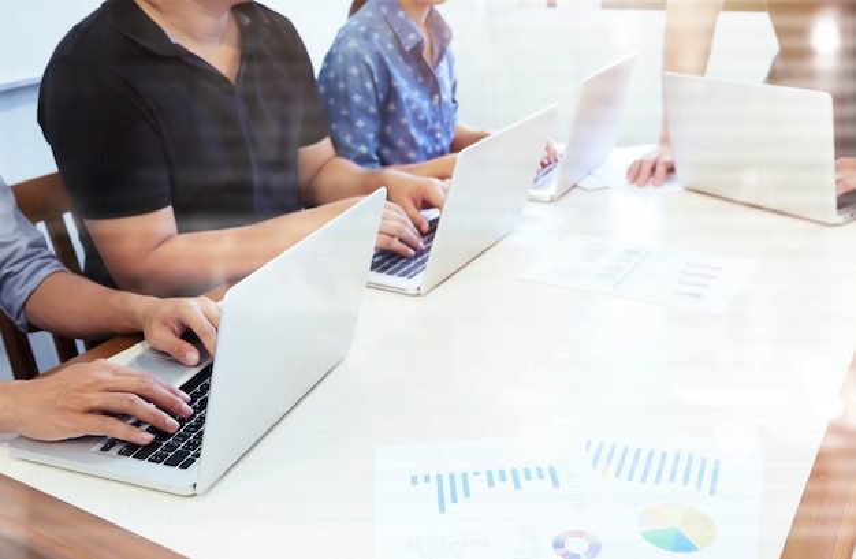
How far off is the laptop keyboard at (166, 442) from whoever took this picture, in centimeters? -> 118.6 centimeters.
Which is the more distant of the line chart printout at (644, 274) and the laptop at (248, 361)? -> The line chart printout.
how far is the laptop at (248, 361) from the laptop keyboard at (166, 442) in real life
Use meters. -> 0.133 meters.
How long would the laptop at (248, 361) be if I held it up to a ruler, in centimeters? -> 36.1 centimeters.
